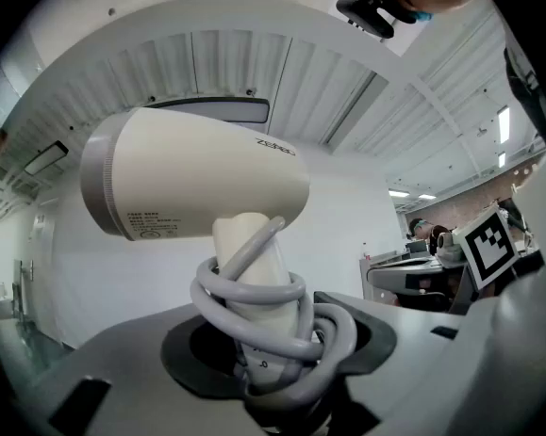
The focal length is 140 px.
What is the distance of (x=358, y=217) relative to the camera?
129.0cm

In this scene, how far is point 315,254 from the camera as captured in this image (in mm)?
1116

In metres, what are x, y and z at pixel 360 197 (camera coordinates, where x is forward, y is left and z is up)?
(1.369, -0.940, 0.232)

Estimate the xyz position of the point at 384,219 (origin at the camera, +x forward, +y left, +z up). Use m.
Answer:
(1.348, -1.255, -0.010)

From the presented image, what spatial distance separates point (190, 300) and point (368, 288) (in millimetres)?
1457

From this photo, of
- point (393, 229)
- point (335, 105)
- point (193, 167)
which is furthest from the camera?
point (393, 229)

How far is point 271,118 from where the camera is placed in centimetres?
118.6

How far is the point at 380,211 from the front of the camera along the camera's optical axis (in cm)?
137.1

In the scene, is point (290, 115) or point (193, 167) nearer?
point (193, 167)

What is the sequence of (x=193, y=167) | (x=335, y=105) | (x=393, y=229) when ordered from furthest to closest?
(x=393, y=229) → (x=335, y=105) → (x=193, y=167)

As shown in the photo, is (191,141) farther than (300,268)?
No

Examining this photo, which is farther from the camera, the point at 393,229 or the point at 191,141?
the point at 393,229

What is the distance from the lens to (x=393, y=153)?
5.231 ft

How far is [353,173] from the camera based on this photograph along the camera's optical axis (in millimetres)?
1450

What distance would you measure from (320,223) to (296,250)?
321 millimetres

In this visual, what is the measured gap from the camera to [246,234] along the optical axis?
3.33 inches

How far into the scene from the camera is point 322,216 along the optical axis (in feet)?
4.014

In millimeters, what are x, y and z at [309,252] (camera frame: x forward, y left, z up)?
(1112, -299, -285)

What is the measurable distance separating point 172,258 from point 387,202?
226.7 cm

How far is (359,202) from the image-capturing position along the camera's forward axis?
1344mm

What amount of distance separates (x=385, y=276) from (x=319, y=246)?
103.6 centimetres

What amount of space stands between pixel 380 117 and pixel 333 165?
0.761m

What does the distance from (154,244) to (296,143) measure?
163.3 centimetres
